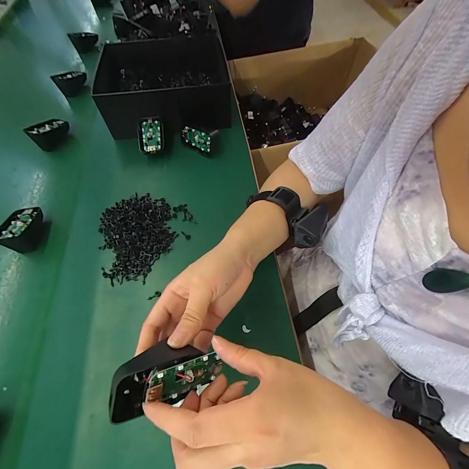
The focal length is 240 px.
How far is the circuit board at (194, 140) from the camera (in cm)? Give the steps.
Edges: (181, 131), (210, 145)
Actual size ≈ 5.9 cm
Size in pixels = √((210 − 181)² + (145 − 131)²) = 32 px
Distance = focal length × actual size / size in pixels = 240 × 5.9 / 32 = 44.2 cm
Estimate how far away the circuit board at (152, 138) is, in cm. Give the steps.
Edges: (151, 118), (151, 153)
Actual size ≈ 6.5 cm
Size in pixels = 153 − 118 = 35 px
Distance = focal length × actual size / size in pixels = 240 × 6.5 / 35 = 44.6 cm
